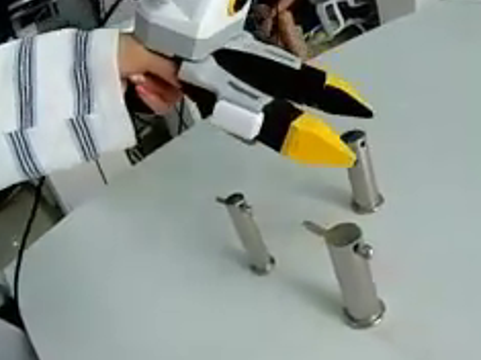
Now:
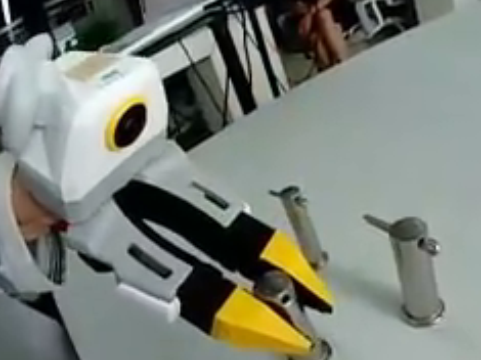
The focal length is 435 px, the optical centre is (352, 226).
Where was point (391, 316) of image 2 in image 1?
[334, 318]
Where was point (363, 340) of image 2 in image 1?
[307, 343]
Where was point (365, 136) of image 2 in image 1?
hidden
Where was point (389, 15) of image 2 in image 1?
[351, 16]
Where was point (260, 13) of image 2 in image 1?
hidden
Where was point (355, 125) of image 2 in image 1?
hidden
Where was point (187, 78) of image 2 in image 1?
hidden
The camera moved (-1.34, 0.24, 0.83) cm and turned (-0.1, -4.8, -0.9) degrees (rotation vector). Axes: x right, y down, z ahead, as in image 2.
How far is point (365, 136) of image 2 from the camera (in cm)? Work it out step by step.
In image 1: hidden, so can't triangulate
Depth ≈ 46.0 cm
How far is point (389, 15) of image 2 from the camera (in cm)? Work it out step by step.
In image 1: (351, 16)
Lens distortion: too large to triangulate
Depth ≈ 346.1 cm
